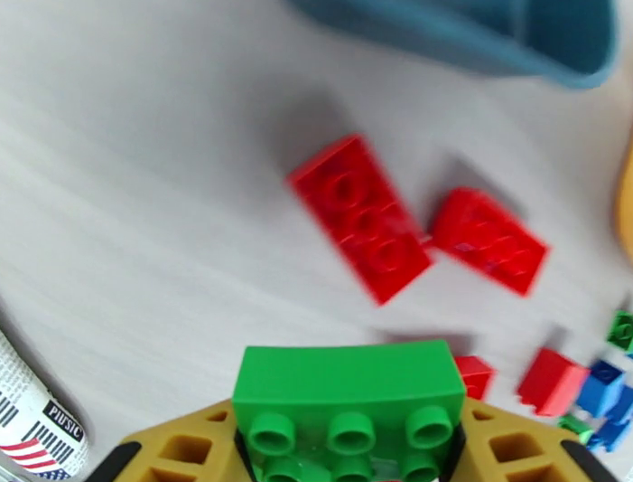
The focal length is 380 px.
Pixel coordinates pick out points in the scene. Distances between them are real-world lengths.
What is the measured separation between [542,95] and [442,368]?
0.186 metres

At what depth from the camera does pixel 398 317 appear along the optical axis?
0.185 metres

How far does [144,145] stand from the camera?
5.47 inches

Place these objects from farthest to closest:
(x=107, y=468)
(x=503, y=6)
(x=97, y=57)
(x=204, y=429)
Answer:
(x=503, y=6) > (x=97, y=57) > (x=204, y=429) > (x=107, y=468)

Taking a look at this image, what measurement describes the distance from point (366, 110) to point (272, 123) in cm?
4.2

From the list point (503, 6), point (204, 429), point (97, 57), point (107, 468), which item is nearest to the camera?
point (107, 468)

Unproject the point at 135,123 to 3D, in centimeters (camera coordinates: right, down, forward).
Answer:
(-7.4, -4.7, 13.6)

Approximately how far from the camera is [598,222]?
214 millimetres

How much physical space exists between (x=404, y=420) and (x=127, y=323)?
0.132 m

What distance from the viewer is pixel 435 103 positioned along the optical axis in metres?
0.165

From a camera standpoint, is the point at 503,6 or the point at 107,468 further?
the point at 503,6

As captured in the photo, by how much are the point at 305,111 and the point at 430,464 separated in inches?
5.33

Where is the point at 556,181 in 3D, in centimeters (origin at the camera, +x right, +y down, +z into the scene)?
(14.6, -3.7, 19.5)

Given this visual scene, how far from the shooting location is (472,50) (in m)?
0.099

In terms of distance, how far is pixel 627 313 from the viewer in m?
0.239

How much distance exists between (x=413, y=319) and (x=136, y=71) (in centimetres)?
17.5

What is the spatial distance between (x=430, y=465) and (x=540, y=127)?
193 millimetres

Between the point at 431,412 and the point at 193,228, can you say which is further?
the point at 193,228

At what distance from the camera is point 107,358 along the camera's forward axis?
0.152 metres

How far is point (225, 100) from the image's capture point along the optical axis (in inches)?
5.64

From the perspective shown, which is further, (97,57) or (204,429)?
(97,57)

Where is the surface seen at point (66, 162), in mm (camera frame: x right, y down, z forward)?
(-107, -33, 131)

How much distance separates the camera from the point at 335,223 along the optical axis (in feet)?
0.480
